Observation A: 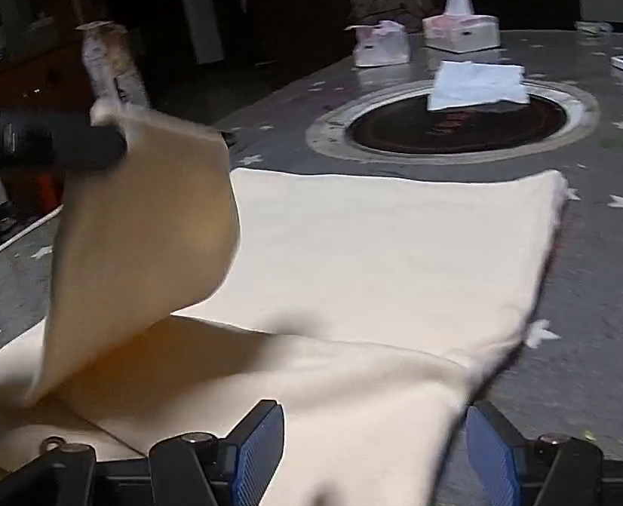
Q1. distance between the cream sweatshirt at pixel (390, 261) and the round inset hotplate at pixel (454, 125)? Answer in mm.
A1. Approximately 290 millimeters.

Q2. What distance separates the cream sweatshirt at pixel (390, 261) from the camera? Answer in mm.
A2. Approximately 327 millimeters.

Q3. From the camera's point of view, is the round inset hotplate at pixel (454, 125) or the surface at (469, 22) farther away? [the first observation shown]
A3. The surface at (469, 22).

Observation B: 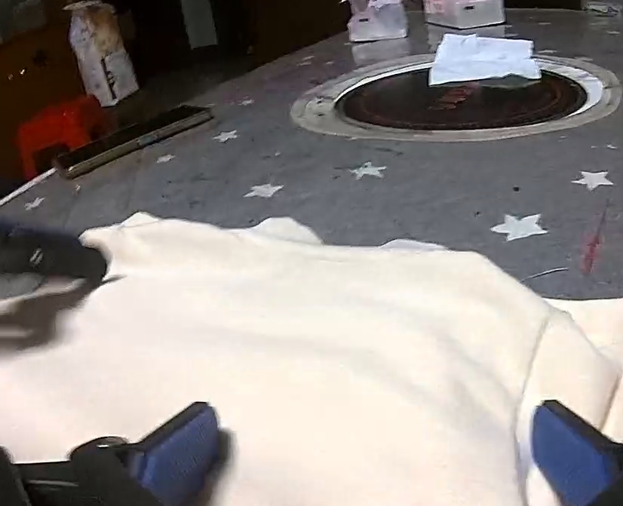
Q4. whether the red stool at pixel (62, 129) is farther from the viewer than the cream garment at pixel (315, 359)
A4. Yes.

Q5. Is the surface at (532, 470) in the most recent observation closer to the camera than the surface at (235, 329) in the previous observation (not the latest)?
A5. Yes.

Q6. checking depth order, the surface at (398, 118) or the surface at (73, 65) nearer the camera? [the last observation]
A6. The surface at (398, 118).

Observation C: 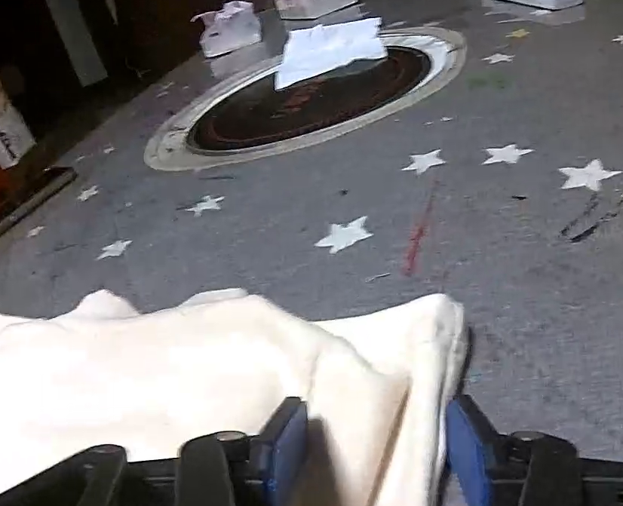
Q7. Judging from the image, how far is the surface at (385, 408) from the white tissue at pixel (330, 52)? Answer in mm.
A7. Approximately 513 millimeters.

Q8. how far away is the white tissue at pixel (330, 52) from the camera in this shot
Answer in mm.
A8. Approximately 587 millimeters.

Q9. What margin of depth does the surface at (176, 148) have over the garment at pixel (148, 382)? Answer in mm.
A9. Approximately 315 millimeters.

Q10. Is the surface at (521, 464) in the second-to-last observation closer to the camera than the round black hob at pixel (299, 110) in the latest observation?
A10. Yes.

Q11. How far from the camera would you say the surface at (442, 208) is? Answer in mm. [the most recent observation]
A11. Approximately 269 millimeters.

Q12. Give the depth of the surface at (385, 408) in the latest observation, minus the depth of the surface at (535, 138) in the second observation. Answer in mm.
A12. -224 millimeters.

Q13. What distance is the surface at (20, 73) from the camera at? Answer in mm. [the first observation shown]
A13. Approximately 2047 millimeters.

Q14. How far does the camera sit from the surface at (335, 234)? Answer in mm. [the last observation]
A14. Approximately 281 millimeters.

